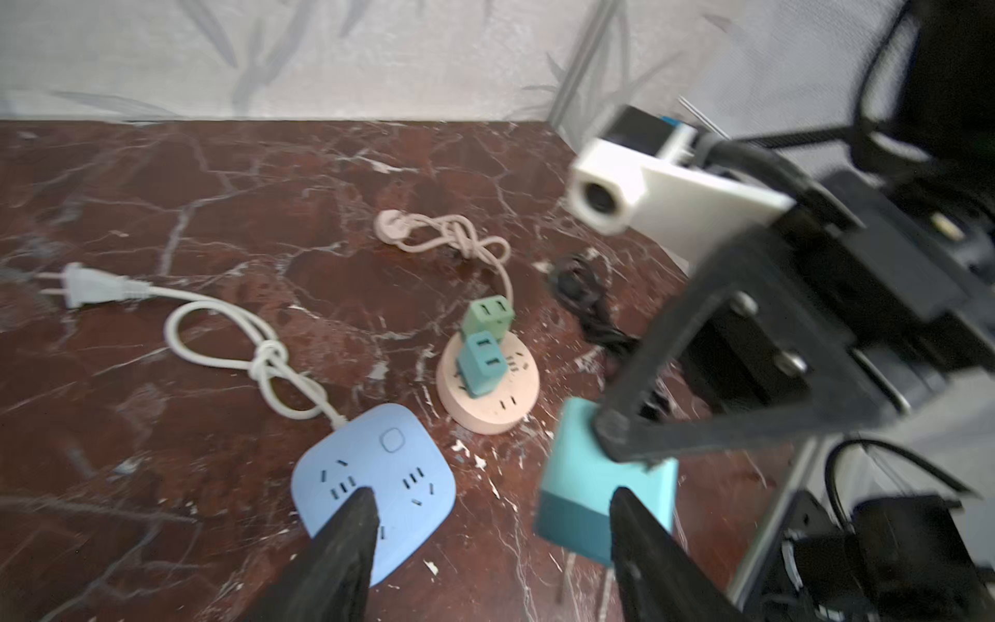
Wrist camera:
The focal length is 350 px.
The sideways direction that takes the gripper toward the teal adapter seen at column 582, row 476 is right.
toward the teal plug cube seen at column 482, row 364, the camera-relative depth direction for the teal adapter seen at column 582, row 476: farther
